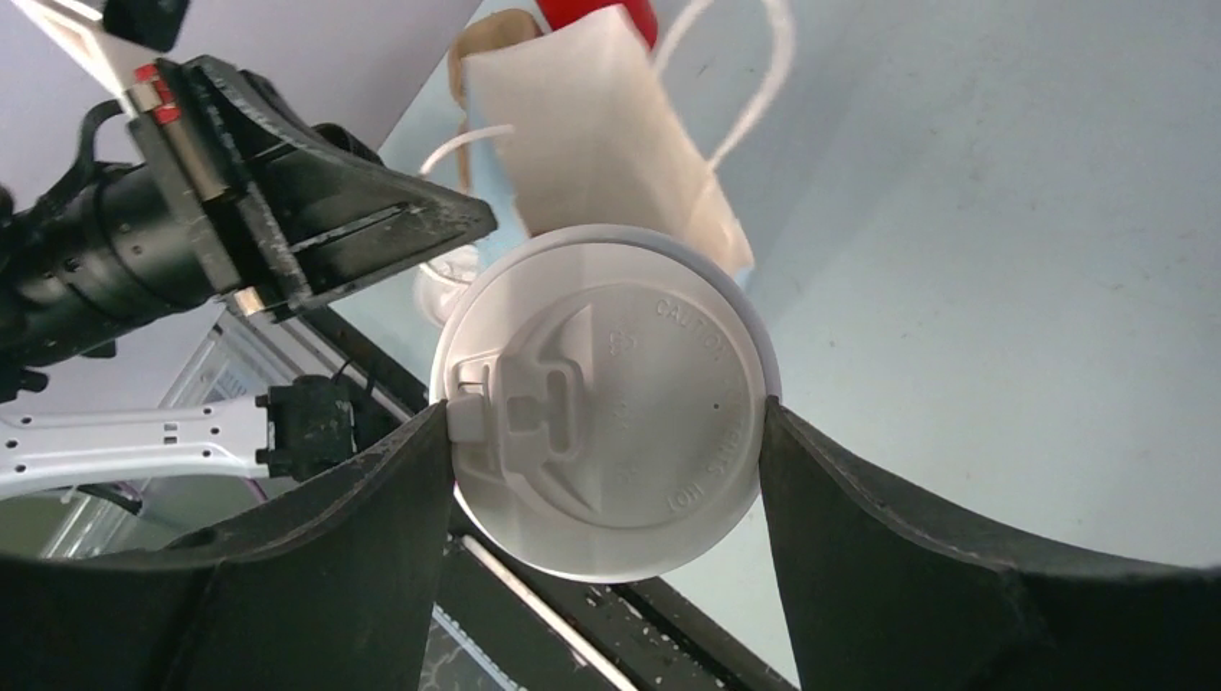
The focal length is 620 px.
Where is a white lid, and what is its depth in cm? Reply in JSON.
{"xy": [608, 377], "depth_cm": 14.3}
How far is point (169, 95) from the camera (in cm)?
22.0
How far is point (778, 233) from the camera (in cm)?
57.1
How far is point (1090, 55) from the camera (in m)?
0.520
